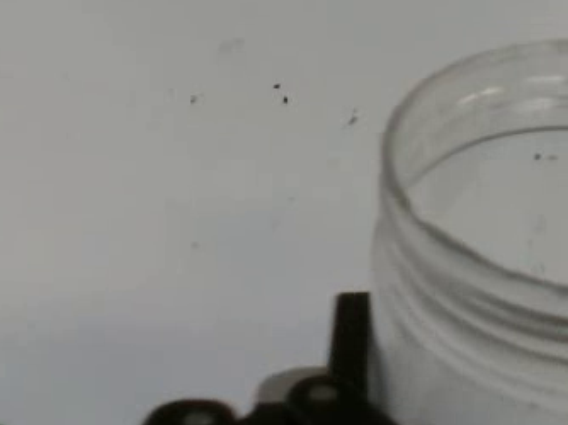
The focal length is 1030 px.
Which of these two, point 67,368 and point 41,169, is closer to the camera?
point 67,368

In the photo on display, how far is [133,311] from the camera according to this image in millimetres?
366

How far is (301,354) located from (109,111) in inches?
6.08

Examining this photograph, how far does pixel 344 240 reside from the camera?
0.38 m

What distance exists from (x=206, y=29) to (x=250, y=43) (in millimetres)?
24

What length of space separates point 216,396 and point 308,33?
0.645 feet

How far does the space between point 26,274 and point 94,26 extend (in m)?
0.15

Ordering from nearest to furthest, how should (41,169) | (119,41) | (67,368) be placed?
(67,368), (41,169), (119,41)

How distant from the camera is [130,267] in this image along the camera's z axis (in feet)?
1.25

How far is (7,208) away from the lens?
40.7cm

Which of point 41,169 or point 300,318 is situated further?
point 41,169

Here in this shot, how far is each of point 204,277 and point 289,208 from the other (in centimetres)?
4.4

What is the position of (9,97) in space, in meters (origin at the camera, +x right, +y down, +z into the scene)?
(-0.118, -0.050, 0.454)

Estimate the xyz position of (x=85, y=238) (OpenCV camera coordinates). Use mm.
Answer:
(-74, 10, 392)

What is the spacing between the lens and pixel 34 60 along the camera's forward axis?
1.546 feet

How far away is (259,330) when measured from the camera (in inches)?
13.99

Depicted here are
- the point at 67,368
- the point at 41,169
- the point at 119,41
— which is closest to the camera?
the point at 67,368

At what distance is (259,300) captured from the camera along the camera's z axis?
1.196ft

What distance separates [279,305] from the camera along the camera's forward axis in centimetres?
36.3

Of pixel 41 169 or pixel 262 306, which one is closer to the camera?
pixel 262 306

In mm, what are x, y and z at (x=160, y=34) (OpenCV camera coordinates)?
(-57, -82, 477)

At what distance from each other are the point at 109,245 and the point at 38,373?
2.26 inches

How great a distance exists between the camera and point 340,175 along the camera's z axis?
40.4 cm
